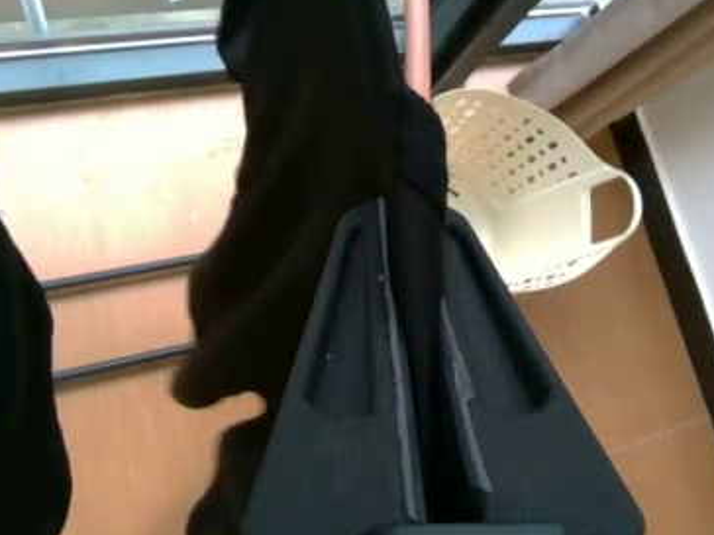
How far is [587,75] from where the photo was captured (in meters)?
1.22

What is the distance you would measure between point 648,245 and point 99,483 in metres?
1.32

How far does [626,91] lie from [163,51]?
3.099ft

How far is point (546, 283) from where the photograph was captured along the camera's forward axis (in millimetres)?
1108

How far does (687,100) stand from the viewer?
140.4 centimetres

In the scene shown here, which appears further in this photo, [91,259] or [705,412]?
[705,412]

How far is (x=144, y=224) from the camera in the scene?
4.043 ft

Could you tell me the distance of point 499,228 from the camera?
54.22 inches

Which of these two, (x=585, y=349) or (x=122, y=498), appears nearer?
(x=122, y=498)

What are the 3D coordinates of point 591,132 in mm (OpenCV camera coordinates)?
(540, -314, 1455)

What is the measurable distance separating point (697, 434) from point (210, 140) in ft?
4.20

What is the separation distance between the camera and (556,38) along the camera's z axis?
1.52m

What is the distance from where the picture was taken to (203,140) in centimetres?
130.9

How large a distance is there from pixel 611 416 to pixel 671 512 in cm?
24.6

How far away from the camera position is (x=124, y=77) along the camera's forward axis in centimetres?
125.2

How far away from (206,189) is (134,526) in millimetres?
639

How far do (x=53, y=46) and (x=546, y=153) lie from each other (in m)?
0.98

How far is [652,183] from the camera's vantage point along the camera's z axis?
1534mm

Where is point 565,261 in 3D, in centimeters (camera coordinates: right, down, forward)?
(37.8, -1.2, 115.3)

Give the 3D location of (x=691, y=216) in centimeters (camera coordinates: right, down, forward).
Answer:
(77.6, -11.9, 146.5)

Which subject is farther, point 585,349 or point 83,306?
point 585,349
